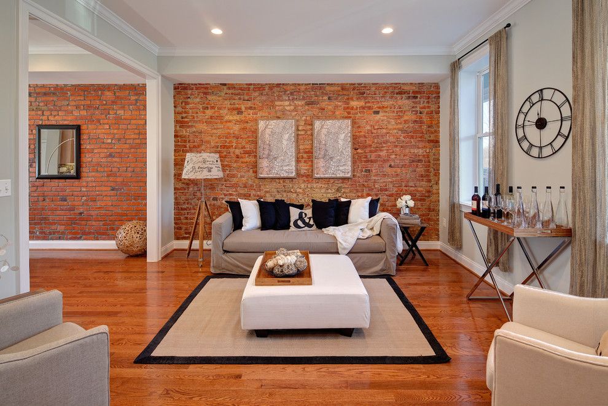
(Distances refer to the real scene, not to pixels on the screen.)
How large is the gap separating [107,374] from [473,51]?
16.0ft

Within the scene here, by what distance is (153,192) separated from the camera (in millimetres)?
5203

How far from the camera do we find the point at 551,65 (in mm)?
3188

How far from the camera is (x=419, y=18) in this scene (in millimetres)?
4105

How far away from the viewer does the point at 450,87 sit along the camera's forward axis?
5.15 metres

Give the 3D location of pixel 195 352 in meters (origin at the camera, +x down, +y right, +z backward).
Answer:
(1.03, -0.75, -2.61)

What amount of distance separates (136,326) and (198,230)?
2.90m

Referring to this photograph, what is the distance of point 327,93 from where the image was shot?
5.75 meters

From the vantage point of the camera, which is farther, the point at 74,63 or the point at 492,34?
the point at 74,63

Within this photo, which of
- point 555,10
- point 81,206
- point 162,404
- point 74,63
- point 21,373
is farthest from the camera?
point 81,206

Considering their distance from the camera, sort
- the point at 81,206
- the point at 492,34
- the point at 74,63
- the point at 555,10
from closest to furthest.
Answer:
the point at 555,10 < the point at 492,34 < the point at 74,63 < the point at 81,206

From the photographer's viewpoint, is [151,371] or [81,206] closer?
[151,371]

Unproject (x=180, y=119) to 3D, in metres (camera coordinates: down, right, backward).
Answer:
(-1.28, -1.89, -5.77)

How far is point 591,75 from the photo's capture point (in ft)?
8.63

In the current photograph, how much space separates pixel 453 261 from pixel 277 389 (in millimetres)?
3723

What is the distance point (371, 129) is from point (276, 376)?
13.9 ft

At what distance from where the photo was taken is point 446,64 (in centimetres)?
518

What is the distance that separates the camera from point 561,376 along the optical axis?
52.9 inches

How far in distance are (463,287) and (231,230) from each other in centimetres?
286

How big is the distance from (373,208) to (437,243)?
4.71 feet

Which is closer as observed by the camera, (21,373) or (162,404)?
(21,373)

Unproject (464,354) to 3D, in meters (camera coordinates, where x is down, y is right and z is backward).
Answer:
(1.04, 1.10, -2.59)

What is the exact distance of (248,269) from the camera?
4543 mm
